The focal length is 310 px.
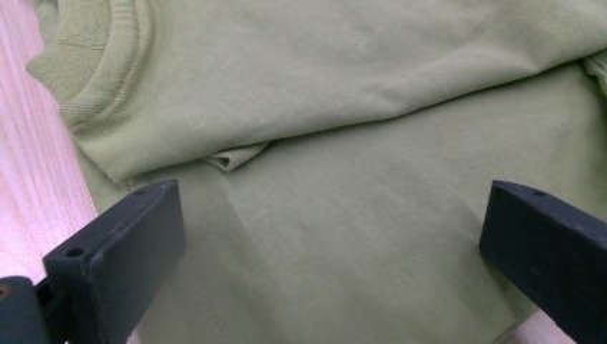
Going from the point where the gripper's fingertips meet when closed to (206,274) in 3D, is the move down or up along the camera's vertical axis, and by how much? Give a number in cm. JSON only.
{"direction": "down", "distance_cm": 2.4}

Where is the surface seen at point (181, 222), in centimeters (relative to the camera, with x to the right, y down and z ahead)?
(-3.3, 1.4, 8.3)

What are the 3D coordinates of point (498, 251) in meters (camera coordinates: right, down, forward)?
(0.050, 0.020, 0.078)

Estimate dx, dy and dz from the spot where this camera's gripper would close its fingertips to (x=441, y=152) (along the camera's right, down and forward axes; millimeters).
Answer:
(42, -13, 0)

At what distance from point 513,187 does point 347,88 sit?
0.066m

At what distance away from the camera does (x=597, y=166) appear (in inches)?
4.30

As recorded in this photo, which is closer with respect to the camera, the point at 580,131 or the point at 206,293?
the point at 206,293

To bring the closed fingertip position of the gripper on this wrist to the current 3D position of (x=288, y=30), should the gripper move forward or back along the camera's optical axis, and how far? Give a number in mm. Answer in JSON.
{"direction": "forward", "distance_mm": 21}

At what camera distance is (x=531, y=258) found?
70 millimetres

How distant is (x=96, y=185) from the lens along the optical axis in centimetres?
10.5

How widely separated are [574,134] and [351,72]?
0.284 ft

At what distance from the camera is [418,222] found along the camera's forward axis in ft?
0.330

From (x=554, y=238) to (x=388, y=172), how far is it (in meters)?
0.052

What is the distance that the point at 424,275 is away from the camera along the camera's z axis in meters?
0.093

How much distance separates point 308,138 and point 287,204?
2.7 centimetres

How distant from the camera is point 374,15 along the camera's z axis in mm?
132

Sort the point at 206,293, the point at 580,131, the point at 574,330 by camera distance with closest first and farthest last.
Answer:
1. the point at 574,330
2. the point at 206,293
3. the point at 580,131

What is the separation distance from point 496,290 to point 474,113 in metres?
0.067

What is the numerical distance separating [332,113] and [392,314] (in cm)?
6.9

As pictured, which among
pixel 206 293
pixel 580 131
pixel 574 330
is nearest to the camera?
pixel 574 330

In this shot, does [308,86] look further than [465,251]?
Yes

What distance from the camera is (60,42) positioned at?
12.7 centimetres

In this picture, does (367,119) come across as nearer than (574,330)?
No

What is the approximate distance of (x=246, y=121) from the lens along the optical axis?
0.111 meters

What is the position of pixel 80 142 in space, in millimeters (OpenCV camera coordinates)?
(-80, -10, 111)

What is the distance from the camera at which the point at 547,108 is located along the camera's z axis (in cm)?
12.1

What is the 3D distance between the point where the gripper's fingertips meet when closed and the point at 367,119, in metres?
0.030
